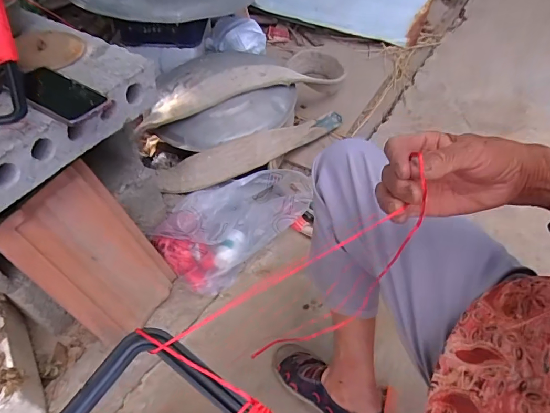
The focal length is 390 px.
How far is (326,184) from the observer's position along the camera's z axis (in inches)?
22.07

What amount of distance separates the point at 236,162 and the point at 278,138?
141 mm

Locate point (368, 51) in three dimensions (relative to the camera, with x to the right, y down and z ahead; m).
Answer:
(0.409, -0.676, 1.708)

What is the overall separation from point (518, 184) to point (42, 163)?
2.071 feet

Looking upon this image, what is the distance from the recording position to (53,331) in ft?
2.699

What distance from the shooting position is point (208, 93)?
1.079m

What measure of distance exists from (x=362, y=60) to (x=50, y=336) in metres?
1.490

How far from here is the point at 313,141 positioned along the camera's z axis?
1.228 meters

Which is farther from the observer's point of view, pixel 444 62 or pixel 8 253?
pixel 444 62

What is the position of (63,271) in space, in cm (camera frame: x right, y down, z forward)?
(-37.8, 11.6, 68.8)

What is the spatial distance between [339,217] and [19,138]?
469 mm

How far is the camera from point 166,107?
3.763 feet

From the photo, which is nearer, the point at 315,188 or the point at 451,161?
the point at 451,161

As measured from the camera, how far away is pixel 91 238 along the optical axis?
740mm

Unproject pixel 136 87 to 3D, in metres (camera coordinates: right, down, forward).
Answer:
(-0.251, -0.215, 0.708)

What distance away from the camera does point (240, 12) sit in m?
1.612

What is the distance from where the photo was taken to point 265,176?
2.987 feet

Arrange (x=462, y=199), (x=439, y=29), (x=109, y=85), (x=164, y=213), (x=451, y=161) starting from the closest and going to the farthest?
(x=451, y=161)
(x=462, y=199)
(x=109, y=85)
(x=164, y=213)
(x=439, y=29)

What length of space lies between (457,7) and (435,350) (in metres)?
2.081

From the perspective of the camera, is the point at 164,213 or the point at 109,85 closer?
the point at 109,85

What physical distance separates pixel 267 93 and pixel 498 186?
36.53 inches

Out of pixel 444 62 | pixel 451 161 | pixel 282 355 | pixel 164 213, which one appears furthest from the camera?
pixel 444 62

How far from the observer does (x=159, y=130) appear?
111.1cm
